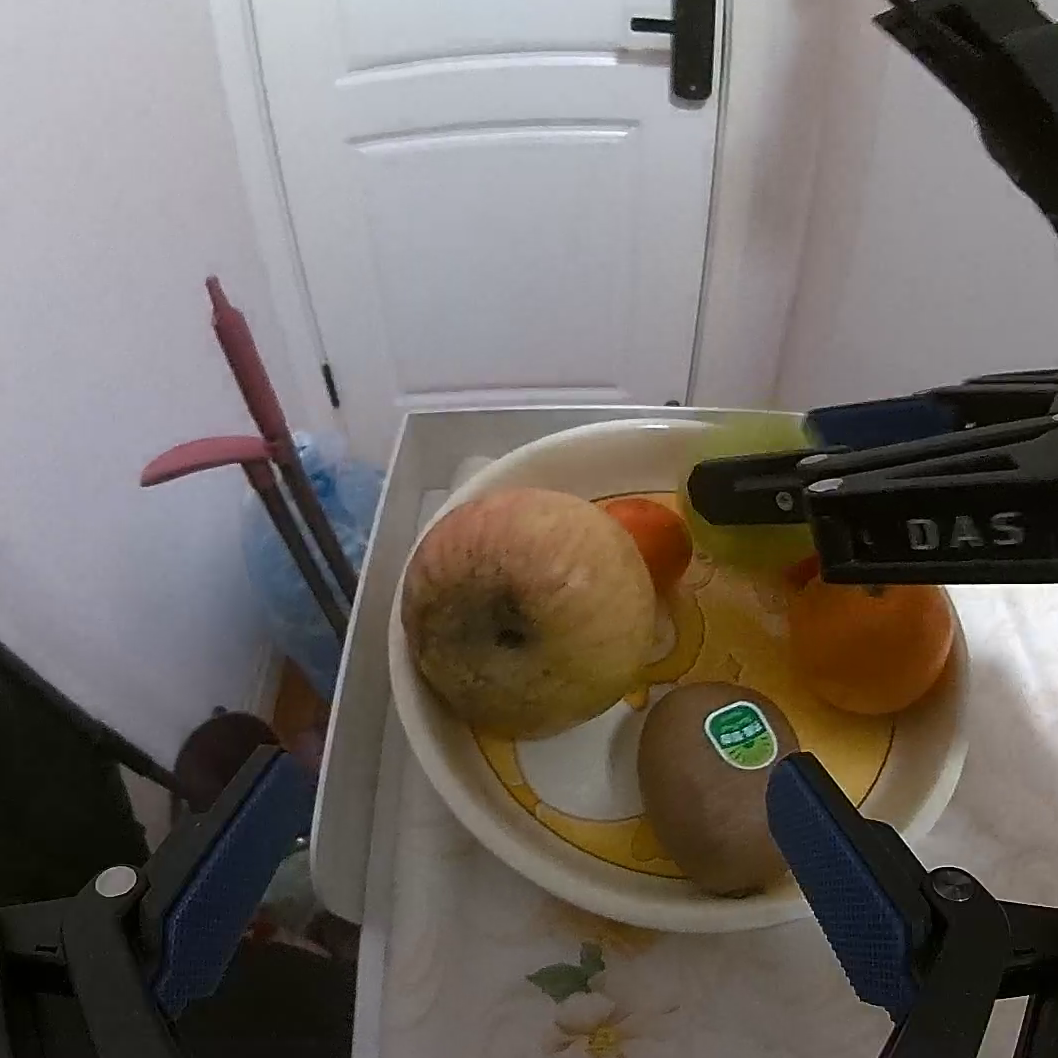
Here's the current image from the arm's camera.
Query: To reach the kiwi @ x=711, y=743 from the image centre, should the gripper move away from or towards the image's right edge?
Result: towards
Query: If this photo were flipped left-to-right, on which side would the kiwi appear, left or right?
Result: left
